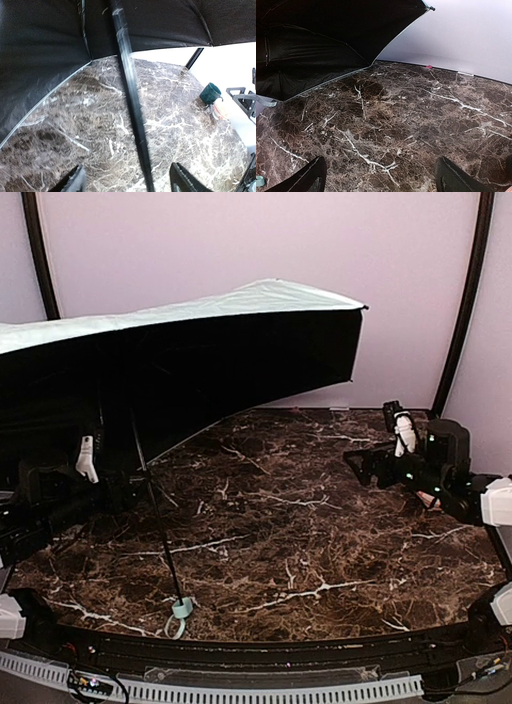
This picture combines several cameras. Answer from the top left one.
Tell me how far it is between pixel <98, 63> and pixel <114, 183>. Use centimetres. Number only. 42.2
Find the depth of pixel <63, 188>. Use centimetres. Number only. 5.8
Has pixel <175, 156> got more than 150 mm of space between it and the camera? yep
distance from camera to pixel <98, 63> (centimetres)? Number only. 52.7
